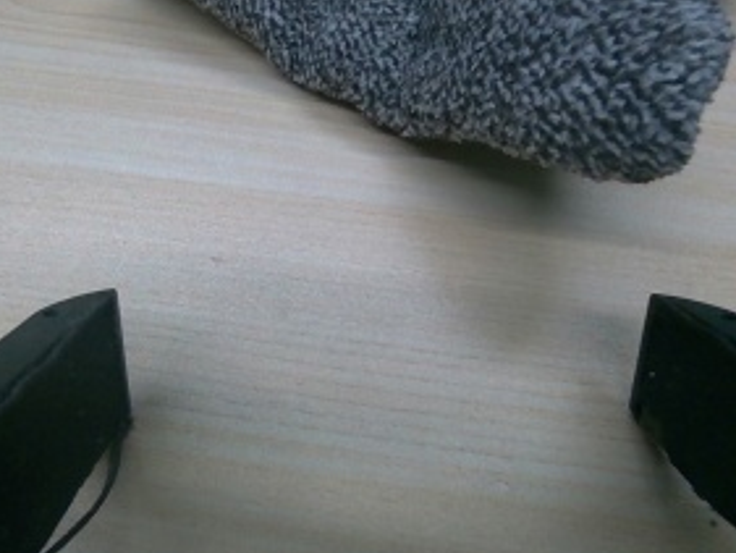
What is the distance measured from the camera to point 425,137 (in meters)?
0.13

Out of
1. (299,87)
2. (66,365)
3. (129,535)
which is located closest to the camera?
(66,365)

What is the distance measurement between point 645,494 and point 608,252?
0.05 metres

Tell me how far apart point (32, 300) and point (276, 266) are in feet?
0.16

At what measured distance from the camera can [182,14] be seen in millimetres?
147

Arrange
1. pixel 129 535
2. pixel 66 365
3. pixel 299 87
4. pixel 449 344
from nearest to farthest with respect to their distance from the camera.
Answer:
1. pixel 66 365
2. pixel 129 535
3. pixel 449 344
4. pixel 299 87

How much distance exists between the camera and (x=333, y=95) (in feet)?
0.44

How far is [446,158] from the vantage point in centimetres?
13.0

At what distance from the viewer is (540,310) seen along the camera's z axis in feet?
0.38

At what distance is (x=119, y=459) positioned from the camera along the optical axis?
9.3cm

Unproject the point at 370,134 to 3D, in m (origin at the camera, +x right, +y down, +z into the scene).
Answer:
(0.000, -0.033, 0.131)

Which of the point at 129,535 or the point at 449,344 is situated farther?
the point at 449,344

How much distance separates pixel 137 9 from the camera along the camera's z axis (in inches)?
5.78

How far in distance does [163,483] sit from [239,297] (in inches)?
1.42

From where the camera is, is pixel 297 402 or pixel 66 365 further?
pixel 297 402

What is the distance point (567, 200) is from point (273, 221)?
0.210ft

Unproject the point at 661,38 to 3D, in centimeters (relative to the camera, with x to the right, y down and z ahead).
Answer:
(4.1, -3.4, 8.3)

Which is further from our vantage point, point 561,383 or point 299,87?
point 299,87

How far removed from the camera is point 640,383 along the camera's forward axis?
0.10 metres

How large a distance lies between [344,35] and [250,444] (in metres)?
0.09

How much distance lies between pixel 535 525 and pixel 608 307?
4.5cm

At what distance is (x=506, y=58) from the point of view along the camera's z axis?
95 millimetres

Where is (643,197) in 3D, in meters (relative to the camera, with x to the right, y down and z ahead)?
(0.061, -0.017, 0.130)
